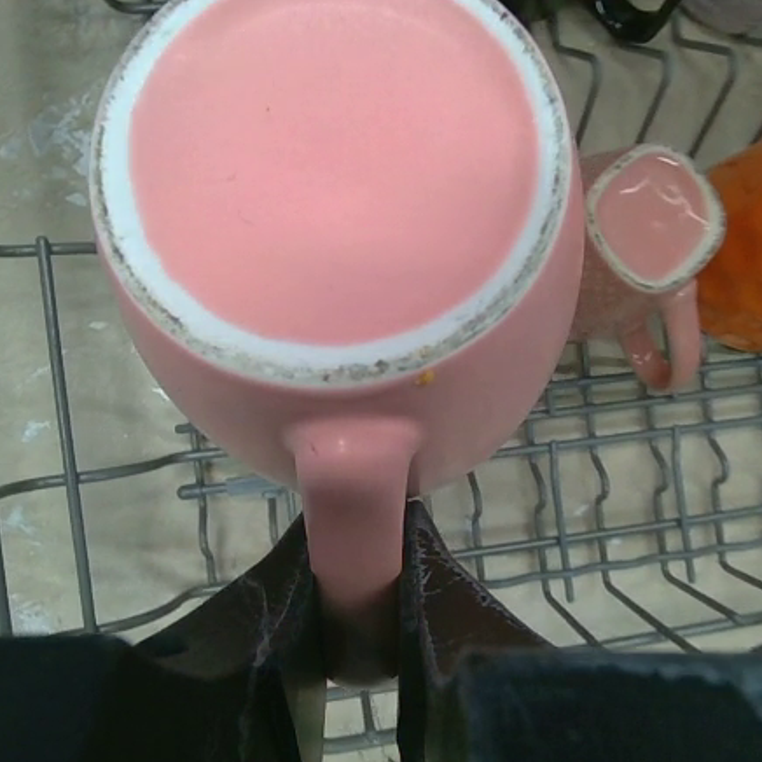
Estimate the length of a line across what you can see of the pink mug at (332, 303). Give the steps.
True size ≈ 5.8 cm
Opposite edges: (173, 399), (575, 159)
Size in the image = √((575 − 173)² + (399 − 159)²) = 468 px
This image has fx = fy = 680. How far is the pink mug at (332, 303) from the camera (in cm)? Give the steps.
Distance from the camera = focal length × true size ÷ size in the image = 680 × 5.8 ÷ 468 = 8.4 cm
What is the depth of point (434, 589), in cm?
9.4
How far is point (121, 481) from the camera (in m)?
0.290
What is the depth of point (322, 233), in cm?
7.6
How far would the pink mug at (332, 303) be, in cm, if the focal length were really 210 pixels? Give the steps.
Distance from the camera = focal length × true size ÷ size in the image = 210 × 5.8 ÷ 468 = 2.6 cm
